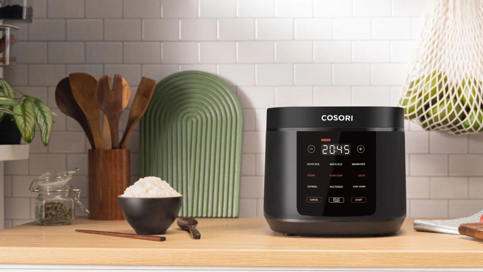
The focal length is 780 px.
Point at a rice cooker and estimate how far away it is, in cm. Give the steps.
Pixel: (334, 170)
Edges: (265, 170), (404, 171)
Size in the image = sqrt((404 - 265)^2 + (171 - 170)^2) = 139 px
Physical size ≈ 26.3 cm
Distance = focal length * physical size / size in the image = 780 * 26.3 / 139 = 147.6 cm
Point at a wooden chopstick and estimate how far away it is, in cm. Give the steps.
Pixel: (124, 235)
Edges: (75, 230), (165, 239)
Size in the image = sqrt((165 - 75)^2 + (239 - 230)^2) = 90 px
Physical size ≈ 16.7 cm
Distance = focal length * physical size / size in the image = 780 * 16.7 / 90 = 144.7 cm
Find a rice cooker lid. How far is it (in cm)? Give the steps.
Pixel: (335, 117)
Edges: (266, 117), (403, 117)
Size in the image = 403 - 266 = 137 px
Physical size ≈ 25.8 cm
Distance = focal length * physical size / size in the image = 780 * 25.8 / 137 = 146.9 cm
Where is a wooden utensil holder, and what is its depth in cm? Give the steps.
Pixel: (107, 182)
Edges: (103, 220), (111, 149)
Size in the image = sqrt((111 - 103)^2 + (220 - 149)^2) = 71 px
Physical size ≈ 15.4 cm
Distance = focal length * physical size / size in the image = 780 * 15.4 / 71 = 169.2 cm
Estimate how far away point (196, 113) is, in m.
1.809
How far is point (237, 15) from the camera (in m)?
1.820
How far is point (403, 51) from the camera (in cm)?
180.1
